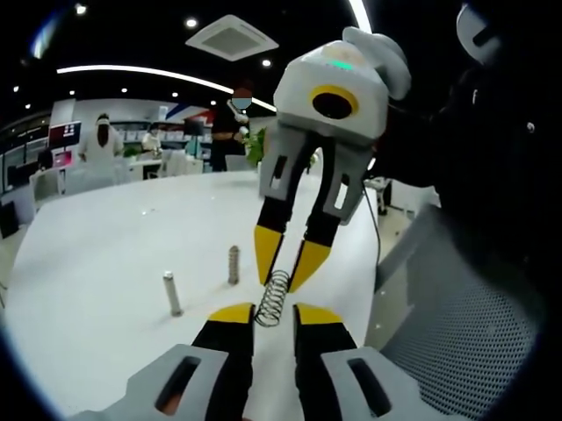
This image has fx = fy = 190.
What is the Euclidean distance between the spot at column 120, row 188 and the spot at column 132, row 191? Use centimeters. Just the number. 16.0
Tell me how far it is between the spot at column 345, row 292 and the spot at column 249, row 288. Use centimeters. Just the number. 14.5
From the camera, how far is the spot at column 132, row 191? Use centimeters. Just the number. 64.6
